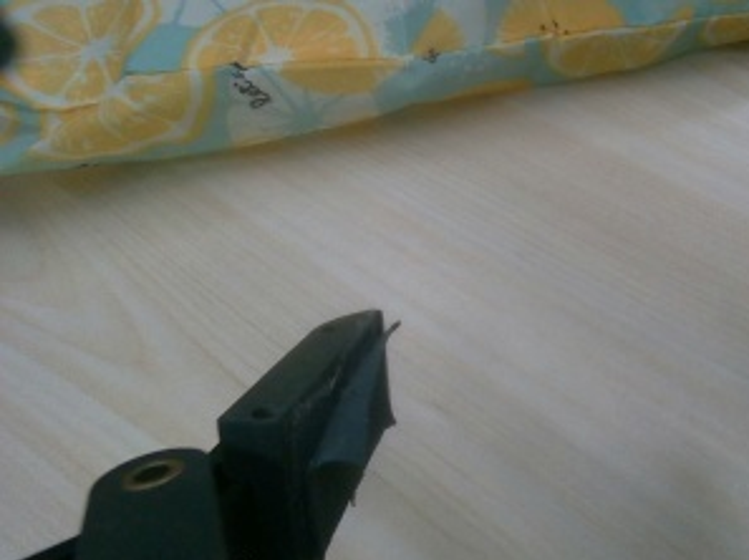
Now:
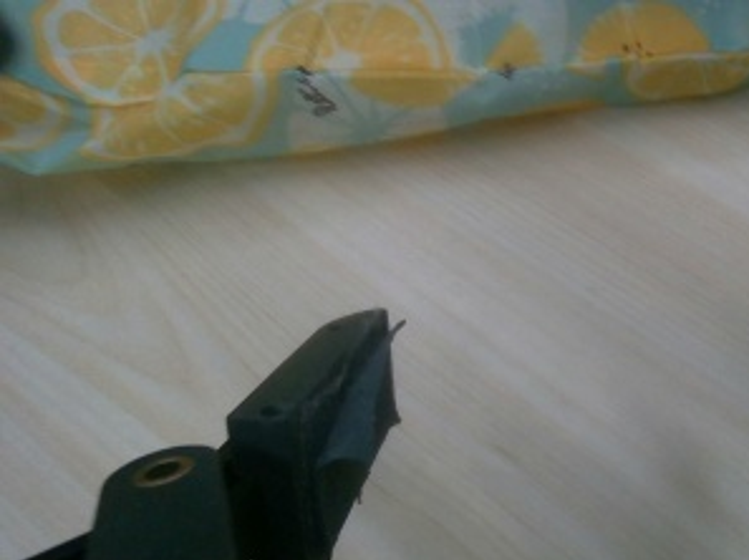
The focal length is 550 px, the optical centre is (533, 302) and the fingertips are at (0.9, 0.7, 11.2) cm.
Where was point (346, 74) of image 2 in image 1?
[279, 67]
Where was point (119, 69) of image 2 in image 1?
[65, 76]
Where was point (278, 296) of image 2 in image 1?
[227, 281]
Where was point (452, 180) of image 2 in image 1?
[388, 164]
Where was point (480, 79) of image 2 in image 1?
[406, 65]
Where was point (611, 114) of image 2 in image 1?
[540, 93]
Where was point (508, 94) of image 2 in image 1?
[434, 78]
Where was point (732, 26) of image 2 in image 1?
[645, 2]
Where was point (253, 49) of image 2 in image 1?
[189, 49]
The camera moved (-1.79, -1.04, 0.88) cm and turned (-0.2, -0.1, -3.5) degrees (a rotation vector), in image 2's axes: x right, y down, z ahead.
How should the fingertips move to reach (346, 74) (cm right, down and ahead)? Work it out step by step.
Same point in image 1: (279, 67)
Lens distortion: small
With the camera's turn undone = (279, 67) rotated by (0.2, 0.1, 3.5) degrees = (295, 50)
Shift in x = 295 − 346 = -51 px
Pixels from centre = 295 − 533 = -238 px
Depth = (focal length × move right − pixels from centre × move ahead) ÷ shift = (550 × (-1.79) − (-238) × 0.88) ÷ (-51) = (-984.5 − (-209.44)) ÷ (-51) = -775.06 ÷ (-51) = 15.2 cm
Right of the camera = (x − centre x) × depth ÷ focal length = (346 − 533) × 15.2 ÷ 550 = -5.2 cm
Down from the camera = (y − centre y) × depth ÷ focal length = (74 − 302) × 15.2 ÷ 550 = -6.3 cm
From the fingertips = (right, down, depth) − fingertips = (-5.2, -6.3, 15.2) − (0.9, 0.7, 11.2) = (-6.1, -7.0, 4.0) cm
Between the fingers? no
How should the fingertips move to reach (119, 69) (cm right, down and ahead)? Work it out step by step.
Same point in image 1: (65, 76)
Lens distortion: small
With the camera's turn undone = (65, 76) rotated by (0.2, 0.1, 3.5) degrees = (81, 46)
Shift in x = 81 − 119 = -38 px
Pixels from centre = 81 − 533 = -452 px
Depth = (focal length × move right − pixels from centre × move ahead) ÷ shift = (550 × (-1.79) − (-452) × 0.88) ÷ (-38) = (-984.5 − (-397.76)) ÷ (-38) = -586.74 ÷ (-38) = 15.4 cm
Right of the camera = (x − centre x) × depth ÷ focal length = (119 − 533) × 15.4 ÷ 550 = -11.6 cm
Down from the camera = (y − centre y) × depth ÷ focal length = (69 − 302) × 15.4 ÷ 550 = -6.5 cm
From the fingertips = (right, down, depth) − fingertips = (-11.6, -6.5, 15.4) − (0.9, 0.7, 11.2) = (-12.5, -7.2, 4.2) cm
Between the fingers? no
